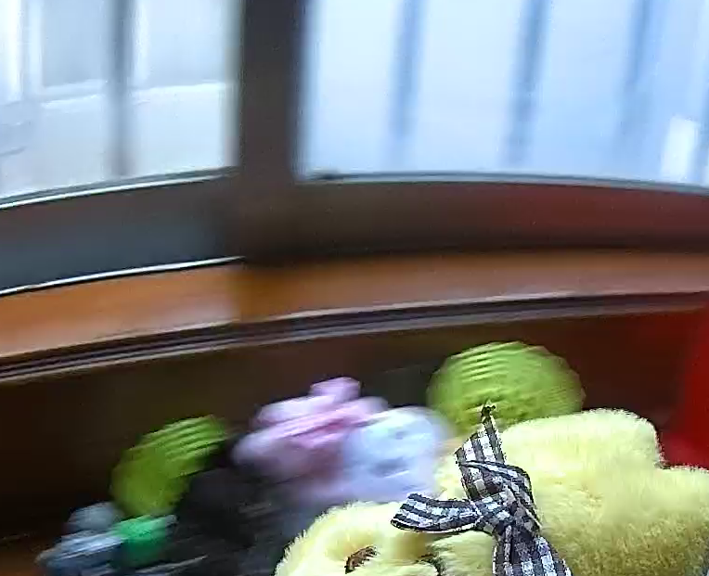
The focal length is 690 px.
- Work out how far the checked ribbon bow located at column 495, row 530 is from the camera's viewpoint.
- About 4.3 in.
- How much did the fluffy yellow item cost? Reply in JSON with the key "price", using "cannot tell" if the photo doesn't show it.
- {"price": "cannot tell"}
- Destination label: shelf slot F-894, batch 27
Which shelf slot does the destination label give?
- Slot F-894
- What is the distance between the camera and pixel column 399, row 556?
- The depth is 4.5 in.
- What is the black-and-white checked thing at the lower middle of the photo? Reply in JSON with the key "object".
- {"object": "ribbon bow"}
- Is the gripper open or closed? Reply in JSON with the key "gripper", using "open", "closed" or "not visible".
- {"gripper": "not visible"}
